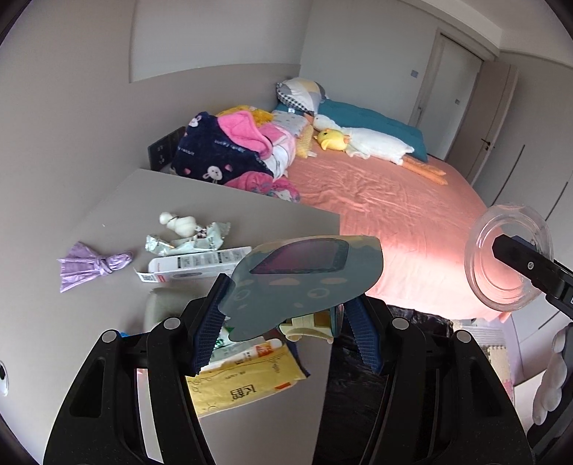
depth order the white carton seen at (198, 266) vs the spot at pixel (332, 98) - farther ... spot at pixel (332, 98)
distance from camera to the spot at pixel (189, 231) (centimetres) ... 31.5
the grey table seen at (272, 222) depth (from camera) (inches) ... 15.8
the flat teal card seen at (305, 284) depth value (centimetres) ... 8.3
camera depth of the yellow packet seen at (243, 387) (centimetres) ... 17.8
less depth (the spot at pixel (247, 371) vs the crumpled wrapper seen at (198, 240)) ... spot at pixel (247, 371)
